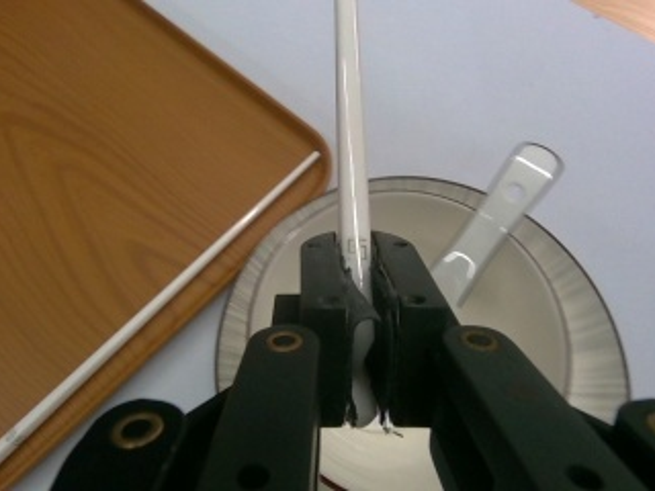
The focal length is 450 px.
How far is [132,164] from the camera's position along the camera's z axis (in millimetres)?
272

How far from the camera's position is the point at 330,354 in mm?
78

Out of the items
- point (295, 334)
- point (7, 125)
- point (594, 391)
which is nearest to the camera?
point (295, 334)

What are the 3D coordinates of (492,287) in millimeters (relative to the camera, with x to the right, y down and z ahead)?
(70, 18, 192)

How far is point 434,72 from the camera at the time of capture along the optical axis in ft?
1.006

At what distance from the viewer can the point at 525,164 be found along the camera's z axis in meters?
0.170

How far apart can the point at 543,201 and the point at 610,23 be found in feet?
0.542

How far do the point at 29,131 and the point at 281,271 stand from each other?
0.224 meters

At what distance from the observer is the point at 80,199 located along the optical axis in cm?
26.2

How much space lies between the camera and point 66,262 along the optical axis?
0.246 m

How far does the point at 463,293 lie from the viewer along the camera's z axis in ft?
0.586

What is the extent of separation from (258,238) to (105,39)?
20.1 centimetres

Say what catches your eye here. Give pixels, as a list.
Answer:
- chopstick [351, 123]

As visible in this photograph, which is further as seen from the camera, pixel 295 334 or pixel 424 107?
pixel 424 107

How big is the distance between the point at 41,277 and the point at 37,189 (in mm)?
59

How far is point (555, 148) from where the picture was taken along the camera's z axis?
28.1cm

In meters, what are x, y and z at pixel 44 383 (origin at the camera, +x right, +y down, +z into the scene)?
(-0.144, 0.070, 0.221)

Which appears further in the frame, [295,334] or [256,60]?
[256,60]
